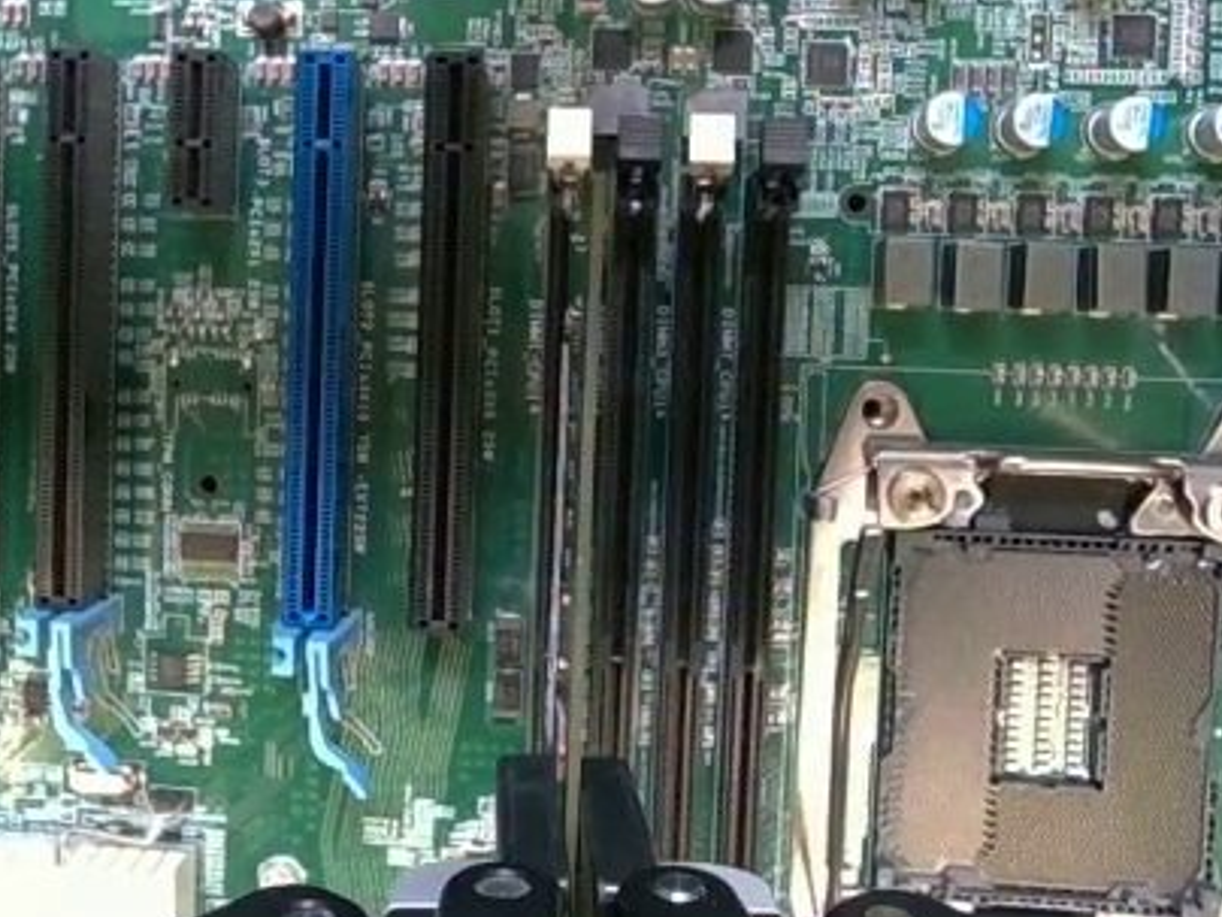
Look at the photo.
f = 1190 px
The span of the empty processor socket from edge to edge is 0.048 m.
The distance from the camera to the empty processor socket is 0.185 m.
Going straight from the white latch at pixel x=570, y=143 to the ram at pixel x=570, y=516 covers 0.059 m.
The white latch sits 0.173 m from the camera.
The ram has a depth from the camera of 0.191 m.
